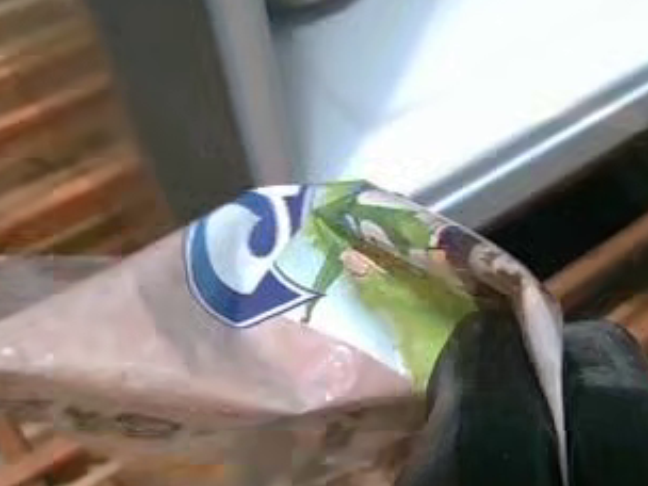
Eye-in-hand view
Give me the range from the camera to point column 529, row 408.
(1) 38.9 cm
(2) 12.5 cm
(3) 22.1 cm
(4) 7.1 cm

4

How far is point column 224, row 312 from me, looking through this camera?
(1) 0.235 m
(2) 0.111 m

2

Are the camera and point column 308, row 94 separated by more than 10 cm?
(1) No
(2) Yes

2

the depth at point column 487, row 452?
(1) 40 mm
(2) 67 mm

2

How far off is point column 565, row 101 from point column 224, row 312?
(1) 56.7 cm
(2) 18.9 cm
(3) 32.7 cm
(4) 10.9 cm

2

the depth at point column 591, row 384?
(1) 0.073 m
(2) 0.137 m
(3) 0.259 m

1

